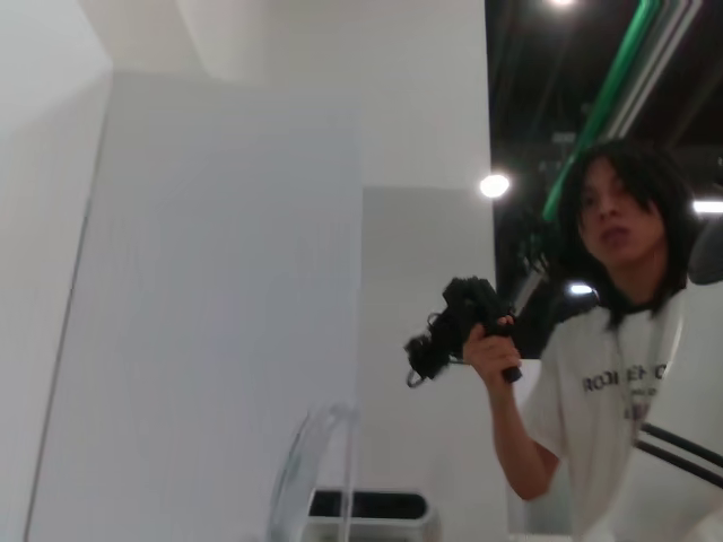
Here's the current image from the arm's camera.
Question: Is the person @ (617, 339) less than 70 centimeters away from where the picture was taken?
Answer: no

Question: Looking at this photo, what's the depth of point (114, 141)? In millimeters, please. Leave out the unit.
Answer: 1035

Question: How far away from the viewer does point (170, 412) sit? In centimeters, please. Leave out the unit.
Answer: 89.0

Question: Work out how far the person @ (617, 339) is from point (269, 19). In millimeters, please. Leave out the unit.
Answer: 1868

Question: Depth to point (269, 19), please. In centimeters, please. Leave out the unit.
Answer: 250.5

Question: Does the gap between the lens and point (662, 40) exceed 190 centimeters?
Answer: yes

